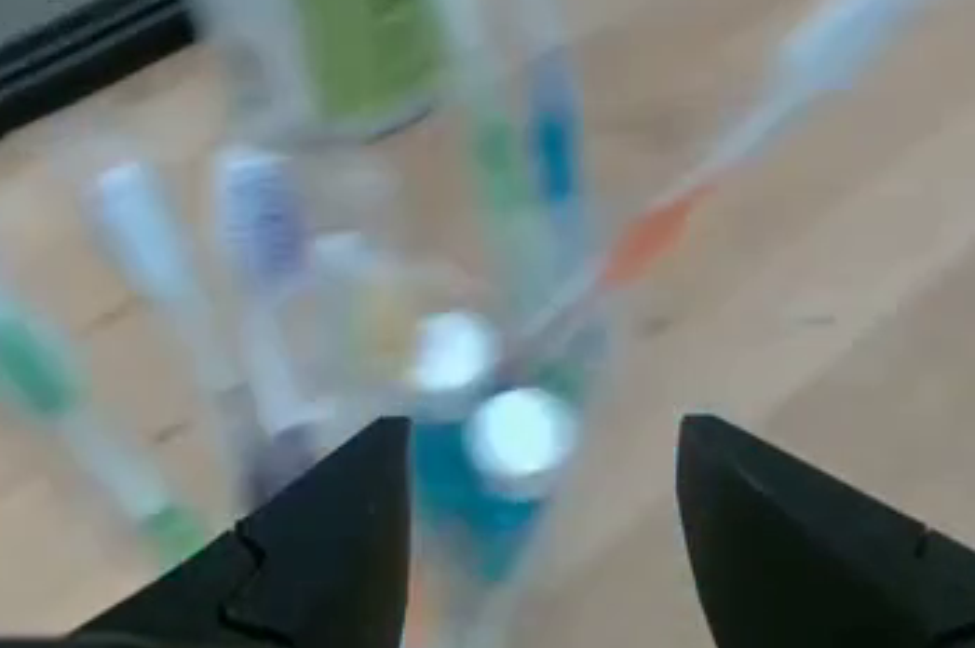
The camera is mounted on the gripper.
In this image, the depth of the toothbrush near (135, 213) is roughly 0.19 metres.
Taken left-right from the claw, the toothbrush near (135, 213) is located 0.08 metres to the left.
